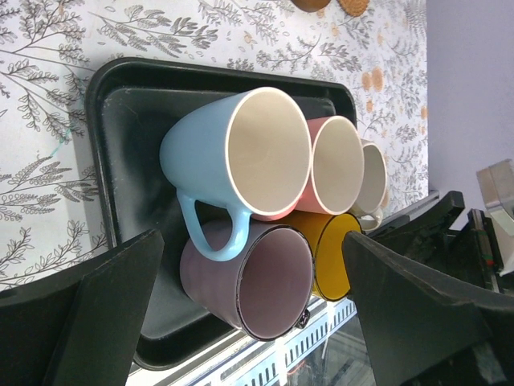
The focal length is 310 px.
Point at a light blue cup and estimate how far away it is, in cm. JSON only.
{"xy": [236, 156], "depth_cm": 26.0}
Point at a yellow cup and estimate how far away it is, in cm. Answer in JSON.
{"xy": [325, 231], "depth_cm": 29.9}
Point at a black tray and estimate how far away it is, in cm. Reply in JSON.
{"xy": [138, 96], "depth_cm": 24.3}
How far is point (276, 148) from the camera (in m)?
0.242
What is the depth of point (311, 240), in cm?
29.5
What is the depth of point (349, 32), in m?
0.451
